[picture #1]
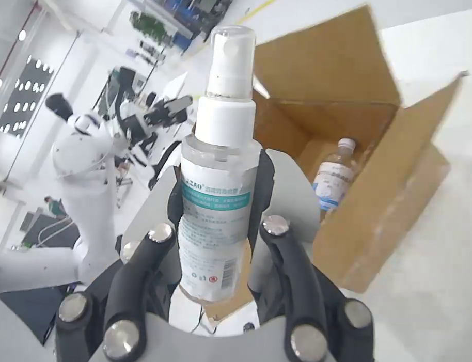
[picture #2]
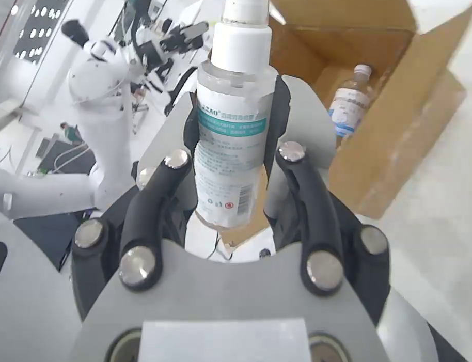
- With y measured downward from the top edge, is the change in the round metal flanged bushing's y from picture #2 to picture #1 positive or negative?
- Positive.
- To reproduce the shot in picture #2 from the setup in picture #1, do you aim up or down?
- Down.
